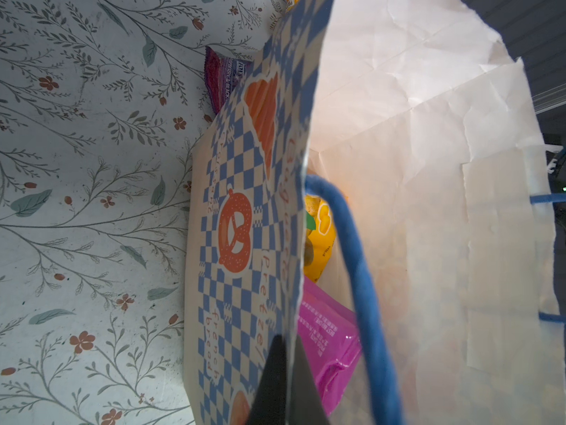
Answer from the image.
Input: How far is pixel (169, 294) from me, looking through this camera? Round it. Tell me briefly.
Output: The z-distance from the camera to pixel (169, 294) is 11 inches.
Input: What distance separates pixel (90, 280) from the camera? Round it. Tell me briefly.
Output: Pixel (90, 280) sits 10 inches from the camera.
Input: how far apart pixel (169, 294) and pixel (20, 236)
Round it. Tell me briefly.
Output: Pixel (20, 236) lies at a distance from pixel (169, 294) of about 6 inches.
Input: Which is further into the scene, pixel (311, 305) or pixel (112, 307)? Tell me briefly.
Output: Of pixel (311, 305) and pixel (112, 307), the one with the larger depth is pixel (112, 307).
